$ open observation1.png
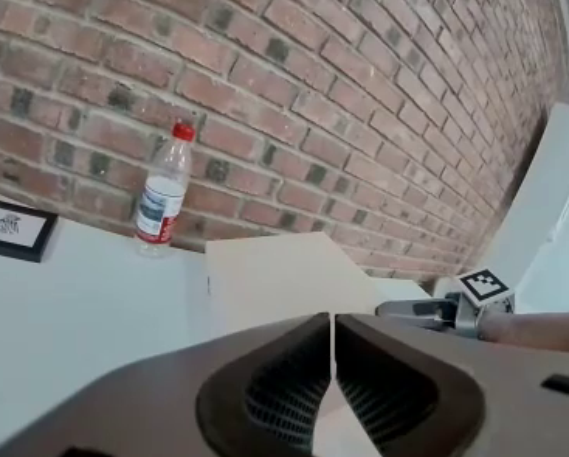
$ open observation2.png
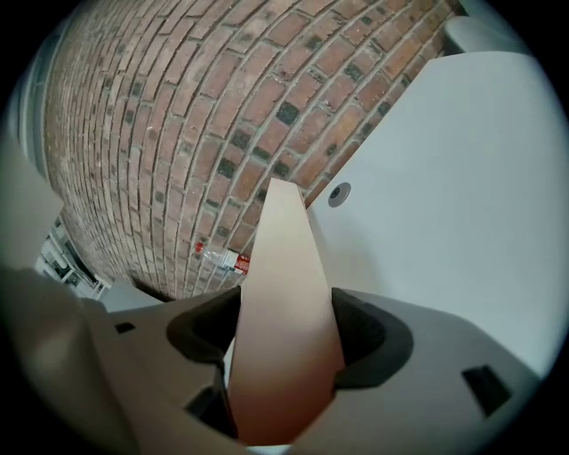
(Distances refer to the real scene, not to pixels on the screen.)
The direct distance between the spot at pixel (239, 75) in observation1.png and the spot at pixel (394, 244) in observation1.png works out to 65.5 centimetres.
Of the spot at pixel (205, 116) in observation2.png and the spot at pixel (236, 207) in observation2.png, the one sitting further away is the spot at pixel (236, 207) in observation2.png.
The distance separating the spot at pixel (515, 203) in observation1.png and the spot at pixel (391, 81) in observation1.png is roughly 105.3 centimetres.
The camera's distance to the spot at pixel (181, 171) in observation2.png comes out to 29.3 centimetres.
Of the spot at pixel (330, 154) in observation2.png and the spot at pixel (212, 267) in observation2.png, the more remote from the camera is the spot at pixel (212, 267) in observation2.png.
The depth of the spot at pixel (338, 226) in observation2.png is 23.0 centimetres.
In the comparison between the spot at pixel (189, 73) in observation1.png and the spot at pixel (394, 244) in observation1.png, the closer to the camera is the spot at pixel (189, 73) in observation1.png.
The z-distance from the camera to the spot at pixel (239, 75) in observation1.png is 34.3 centimetres.
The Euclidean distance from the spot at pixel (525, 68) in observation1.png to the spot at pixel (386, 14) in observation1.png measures 83.7 centimetres.
